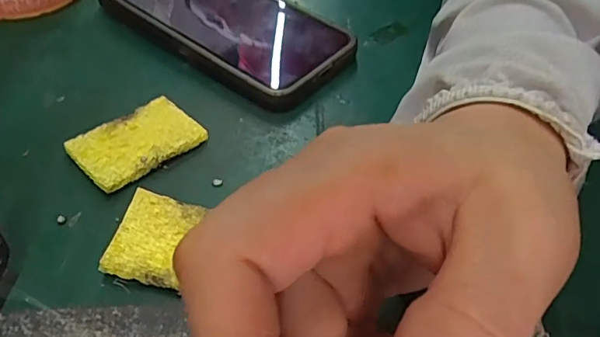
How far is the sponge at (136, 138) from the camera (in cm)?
24.2
